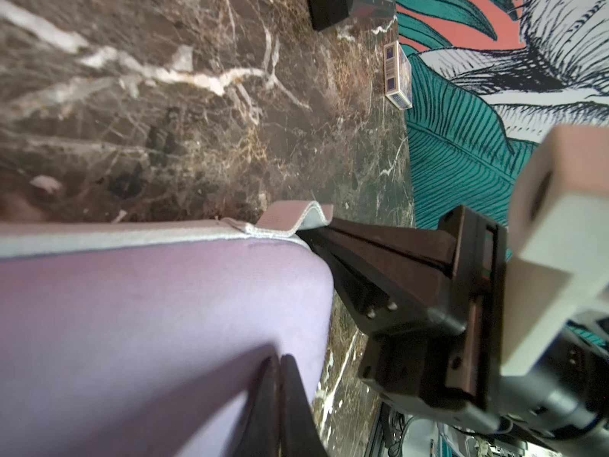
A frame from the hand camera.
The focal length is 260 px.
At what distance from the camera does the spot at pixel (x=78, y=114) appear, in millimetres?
67

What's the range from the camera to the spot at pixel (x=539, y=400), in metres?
0.13

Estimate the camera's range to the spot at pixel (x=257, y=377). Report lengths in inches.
4

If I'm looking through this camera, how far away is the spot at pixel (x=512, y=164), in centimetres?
50

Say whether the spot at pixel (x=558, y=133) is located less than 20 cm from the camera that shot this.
yep

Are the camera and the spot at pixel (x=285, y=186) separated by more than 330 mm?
nope

